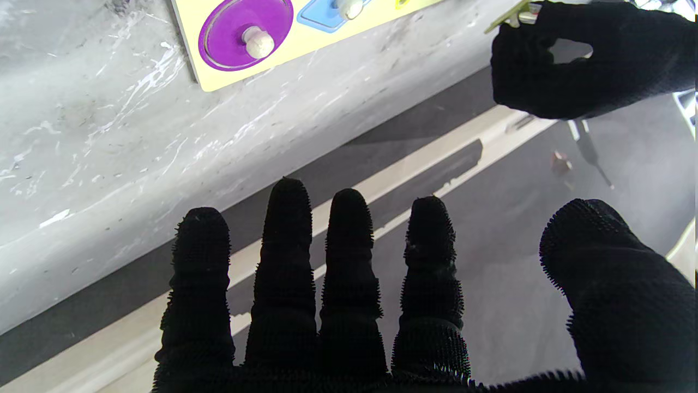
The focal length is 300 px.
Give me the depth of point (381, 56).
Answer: 27.4 centimeters
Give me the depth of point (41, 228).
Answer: 19.8 centimeters
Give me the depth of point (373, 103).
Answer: 41.1 centimeters
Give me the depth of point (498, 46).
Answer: 25.4 centimeters
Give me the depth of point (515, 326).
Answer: 59.2 centimeters
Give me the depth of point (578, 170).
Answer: 68.9 centimeters
